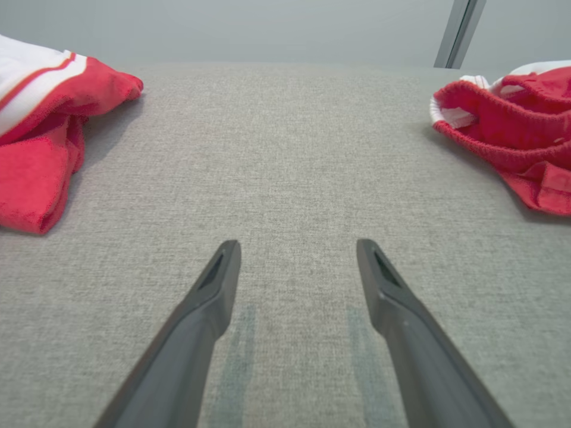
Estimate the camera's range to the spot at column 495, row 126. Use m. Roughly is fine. 0.18 m
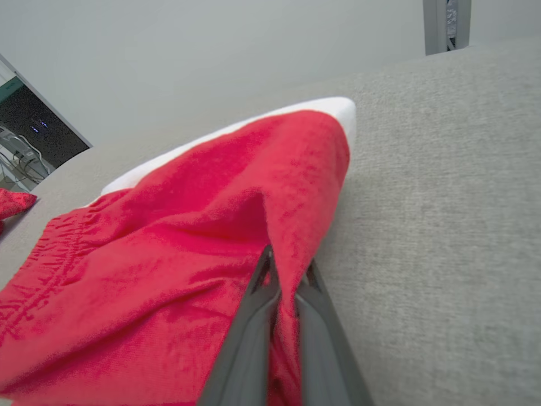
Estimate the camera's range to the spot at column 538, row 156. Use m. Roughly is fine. 0.11 m
